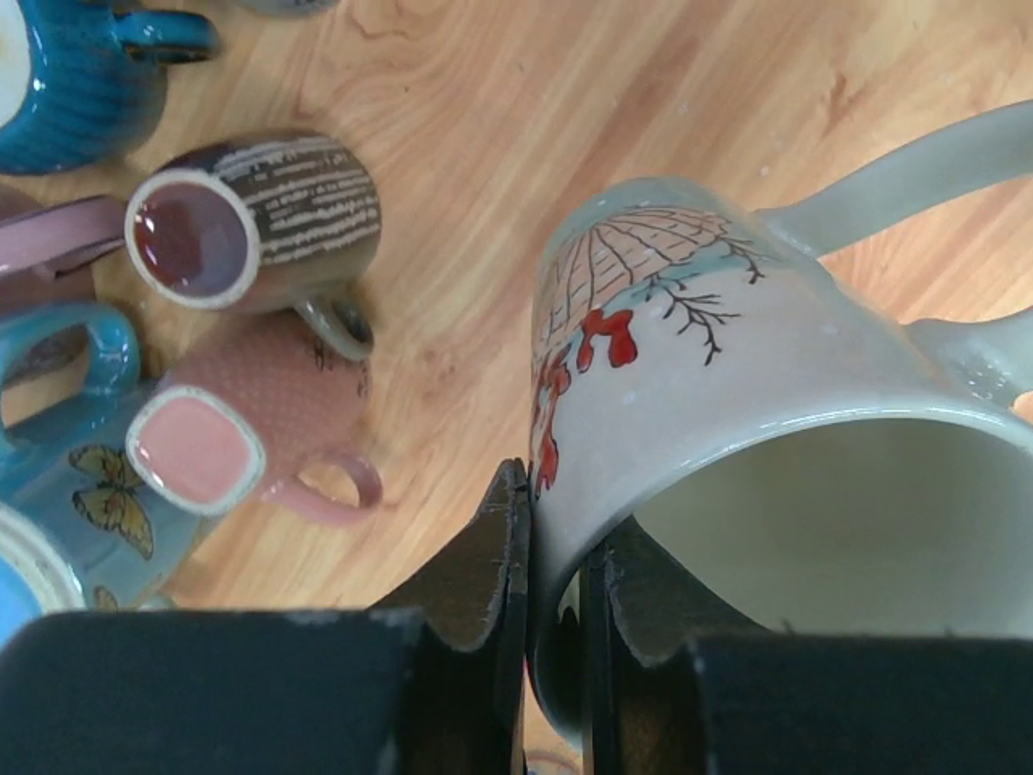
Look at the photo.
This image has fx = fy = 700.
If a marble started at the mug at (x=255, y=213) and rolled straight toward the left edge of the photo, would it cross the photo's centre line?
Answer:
no
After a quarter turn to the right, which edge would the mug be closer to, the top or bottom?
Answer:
top
